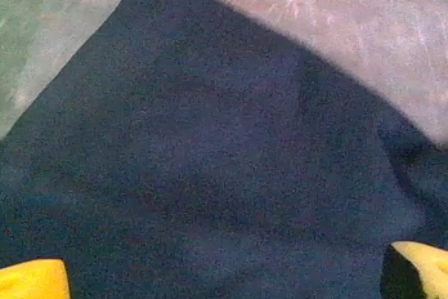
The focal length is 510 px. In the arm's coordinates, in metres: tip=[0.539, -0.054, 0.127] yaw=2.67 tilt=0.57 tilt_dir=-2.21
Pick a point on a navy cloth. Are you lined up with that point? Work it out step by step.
Navy cloth: at (197, 197)
Spot straight below the gripper: (197, 199)
Error right in the picture ≈ 0.000 m
Error up in the picture ≈ 0.000 m
Picture right, in the arm's axes = (cos(yaw), sin(yaw)) = (cos(2.67), sin(2.67)) = (-0.891, 0.454)
Picture up, in the arm's axes = (-sin(yaw), cos(yaw)) = (-0.454, -0.891)
Move = error right × picture right + error up × picture up = 0.000 × (-0.891, 0.454) + 0.000 × (-0.454, -0.891) = (0.000, 0.000) m
New position = tip + move = (0.539, -0.054) + (0.000, 0.000) = (0.539, -0.054) m
Length of the move = √(0.000² + 0.000²) = 0.000 m
Lined up (within 0.02 m)? 0.000 < 0.02, so yes
